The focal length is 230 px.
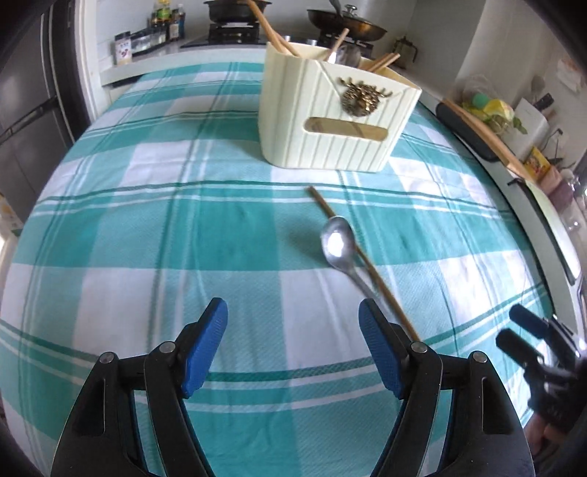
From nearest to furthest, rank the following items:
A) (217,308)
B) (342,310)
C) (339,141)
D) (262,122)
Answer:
(217,308) < (342,310) < (339,141) < (262,122)

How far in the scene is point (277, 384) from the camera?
129 mm

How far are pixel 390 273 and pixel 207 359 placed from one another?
6.62 inches

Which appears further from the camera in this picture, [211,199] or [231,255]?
[211,199]

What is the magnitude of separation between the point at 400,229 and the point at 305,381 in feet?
0.582

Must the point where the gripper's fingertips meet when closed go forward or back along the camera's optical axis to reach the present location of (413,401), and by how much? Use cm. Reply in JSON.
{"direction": "back", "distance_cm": 8.4}

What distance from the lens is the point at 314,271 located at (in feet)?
0.594

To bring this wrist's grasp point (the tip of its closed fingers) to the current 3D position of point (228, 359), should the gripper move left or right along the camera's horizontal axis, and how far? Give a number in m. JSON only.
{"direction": "left", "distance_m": 0.042}

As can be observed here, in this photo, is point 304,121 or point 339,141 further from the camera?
point 339,141

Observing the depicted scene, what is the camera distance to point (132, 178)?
8.00 inches

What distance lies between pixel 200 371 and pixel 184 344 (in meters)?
0.012

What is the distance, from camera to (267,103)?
0.674ft

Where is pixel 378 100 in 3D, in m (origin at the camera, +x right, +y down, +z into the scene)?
(0.085, -0.138, 0.177)

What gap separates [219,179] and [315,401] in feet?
0.709

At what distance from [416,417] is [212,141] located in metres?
0.308

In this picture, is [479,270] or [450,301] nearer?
[450,301]

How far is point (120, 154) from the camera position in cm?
22.3

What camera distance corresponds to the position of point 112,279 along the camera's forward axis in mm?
144

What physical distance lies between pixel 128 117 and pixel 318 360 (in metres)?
0.455

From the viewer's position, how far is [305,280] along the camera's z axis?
0.176m

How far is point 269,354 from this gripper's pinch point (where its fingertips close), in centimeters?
4.4

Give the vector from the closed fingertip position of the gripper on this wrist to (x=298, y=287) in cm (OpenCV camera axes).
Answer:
(0.6, -0.1, 4.1)

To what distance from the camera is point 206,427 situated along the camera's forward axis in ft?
0.337

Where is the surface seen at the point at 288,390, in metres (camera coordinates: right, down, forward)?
(-0.002, 0.098, 0.128)

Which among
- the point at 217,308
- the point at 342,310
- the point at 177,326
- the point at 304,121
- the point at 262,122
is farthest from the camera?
the point at 262,122

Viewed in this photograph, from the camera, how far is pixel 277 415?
0.117 m

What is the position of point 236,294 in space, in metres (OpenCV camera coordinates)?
(-0.040, 0.037, 0.160)
